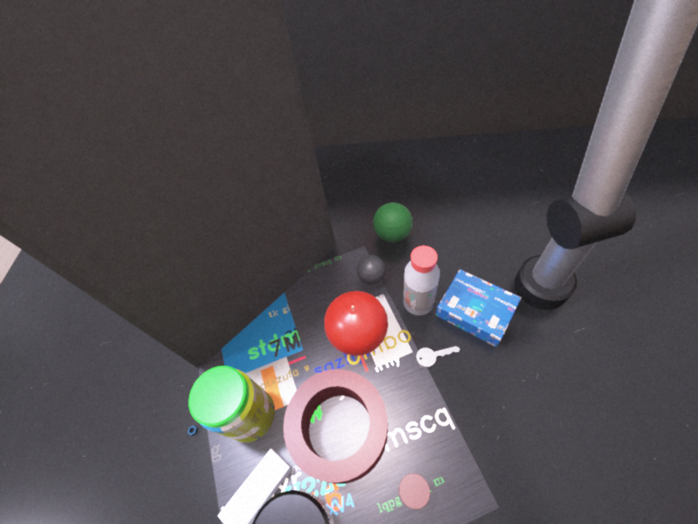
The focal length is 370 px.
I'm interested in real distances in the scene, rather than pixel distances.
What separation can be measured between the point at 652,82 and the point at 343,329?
357 mm

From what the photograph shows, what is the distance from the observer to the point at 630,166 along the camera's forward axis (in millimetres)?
324

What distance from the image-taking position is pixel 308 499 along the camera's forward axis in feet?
1.236

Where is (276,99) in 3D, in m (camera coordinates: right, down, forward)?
(-0.070, -0.156, 0.351)

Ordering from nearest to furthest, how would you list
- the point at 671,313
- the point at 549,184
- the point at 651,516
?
the point at 651,516 → the point at 671,313 → the point at 549,184

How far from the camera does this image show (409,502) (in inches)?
14.82

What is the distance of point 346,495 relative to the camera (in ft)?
1.327

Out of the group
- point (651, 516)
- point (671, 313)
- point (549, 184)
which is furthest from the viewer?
point (549, 184)

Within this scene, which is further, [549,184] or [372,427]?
[549,184]

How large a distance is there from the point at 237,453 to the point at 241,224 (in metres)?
0.274

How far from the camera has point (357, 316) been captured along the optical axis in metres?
0.438

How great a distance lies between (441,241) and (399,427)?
0.282 metres

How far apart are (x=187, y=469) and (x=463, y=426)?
0.333m

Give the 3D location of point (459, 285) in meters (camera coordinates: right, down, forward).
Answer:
(0.151, 0.032, 0.501)

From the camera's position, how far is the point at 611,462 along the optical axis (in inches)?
15.63

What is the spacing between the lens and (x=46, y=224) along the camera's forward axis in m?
0.266

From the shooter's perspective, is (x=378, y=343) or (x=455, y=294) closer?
(x=378, y=343)

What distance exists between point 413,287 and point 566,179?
37.4 cm

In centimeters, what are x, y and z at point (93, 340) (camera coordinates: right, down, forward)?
(-38.0, 11.6, 54.5)

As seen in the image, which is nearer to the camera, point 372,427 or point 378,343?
point 372,427

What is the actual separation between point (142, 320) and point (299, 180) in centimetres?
23.1

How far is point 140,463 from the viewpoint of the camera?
17.53 inches

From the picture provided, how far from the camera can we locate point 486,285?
0.497 meters
